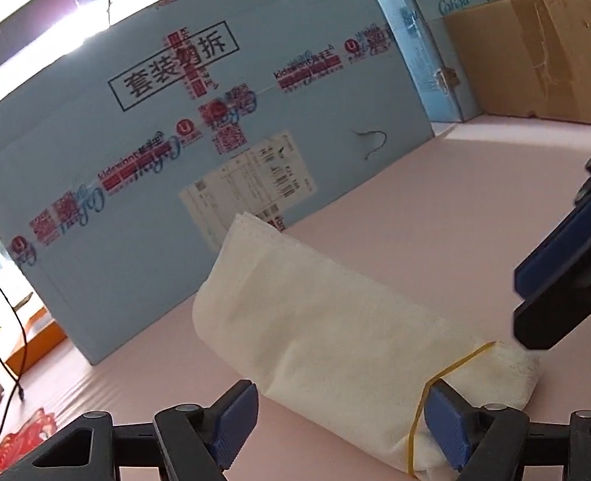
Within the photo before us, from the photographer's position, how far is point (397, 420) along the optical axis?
139 millimetres

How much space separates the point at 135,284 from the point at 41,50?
3.44 metres

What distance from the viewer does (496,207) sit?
0.921 feet

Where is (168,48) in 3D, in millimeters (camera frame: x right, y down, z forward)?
(-126, -187, 365)

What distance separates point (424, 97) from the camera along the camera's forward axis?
0.54 meters

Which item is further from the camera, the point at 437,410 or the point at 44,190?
the point at 44,190

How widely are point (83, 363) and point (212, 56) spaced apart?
0.35 m

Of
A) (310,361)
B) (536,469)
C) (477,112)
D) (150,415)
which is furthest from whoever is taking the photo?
(477,112)

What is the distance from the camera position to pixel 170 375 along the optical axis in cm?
29.8

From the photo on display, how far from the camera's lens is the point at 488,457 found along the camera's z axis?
6.9cm

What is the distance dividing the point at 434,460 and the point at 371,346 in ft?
0.17

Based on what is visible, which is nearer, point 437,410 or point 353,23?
point 437,410

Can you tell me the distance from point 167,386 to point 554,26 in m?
0.45

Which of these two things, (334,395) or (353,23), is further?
(353,23)

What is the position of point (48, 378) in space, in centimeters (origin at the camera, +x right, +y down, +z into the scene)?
(-31.2, 15.9, 43.5)

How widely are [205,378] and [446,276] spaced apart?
0.564 ft

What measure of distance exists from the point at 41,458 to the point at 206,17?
40.5 cm

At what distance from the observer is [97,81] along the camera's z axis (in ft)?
1.14

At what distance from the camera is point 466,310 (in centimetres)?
20.6

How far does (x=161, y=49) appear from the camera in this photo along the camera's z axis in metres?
0.36

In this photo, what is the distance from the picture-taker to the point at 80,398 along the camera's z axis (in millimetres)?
341

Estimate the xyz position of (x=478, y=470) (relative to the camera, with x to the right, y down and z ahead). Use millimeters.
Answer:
(34, 43, 65)

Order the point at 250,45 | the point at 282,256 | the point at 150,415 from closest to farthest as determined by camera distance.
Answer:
the point at 282,256
the point at 150,415
the point at 250,45
